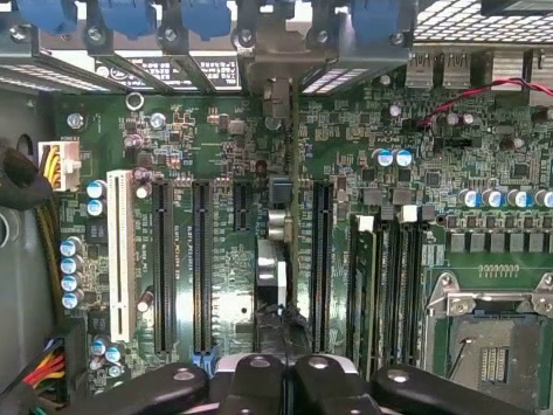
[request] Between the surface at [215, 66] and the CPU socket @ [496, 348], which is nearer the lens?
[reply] the surface at [215, 66]
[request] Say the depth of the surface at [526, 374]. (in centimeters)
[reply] roughly 25.8 centimeters
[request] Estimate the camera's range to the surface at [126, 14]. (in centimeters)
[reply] roughly 10.8 centimeters
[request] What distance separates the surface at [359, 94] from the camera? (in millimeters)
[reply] roughly 232 millimeters
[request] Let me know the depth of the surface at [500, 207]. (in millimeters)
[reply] roughly 245 millimeters
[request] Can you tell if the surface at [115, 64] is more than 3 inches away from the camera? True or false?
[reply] true
